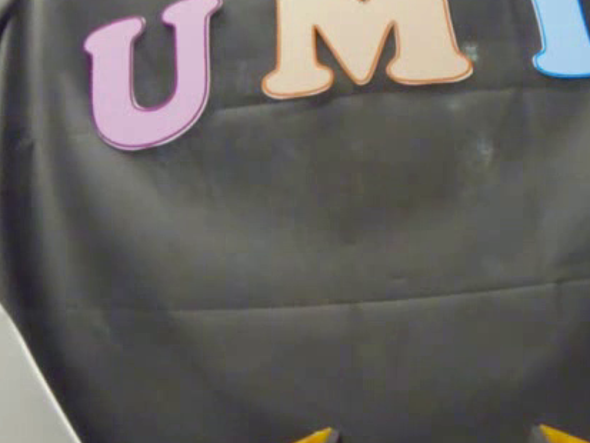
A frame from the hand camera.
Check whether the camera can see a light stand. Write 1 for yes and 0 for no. 0
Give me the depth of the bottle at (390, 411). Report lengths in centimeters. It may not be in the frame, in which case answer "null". null
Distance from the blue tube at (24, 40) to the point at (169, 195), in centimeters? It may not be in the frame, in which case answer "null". null
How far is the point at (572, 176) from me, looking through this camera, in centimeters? Close to 60 cm.
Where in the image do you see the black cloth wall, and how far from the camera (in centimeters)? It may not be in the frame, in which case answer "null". (375, 276), 63 cm
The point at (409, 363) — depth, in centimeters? About 61 cm.
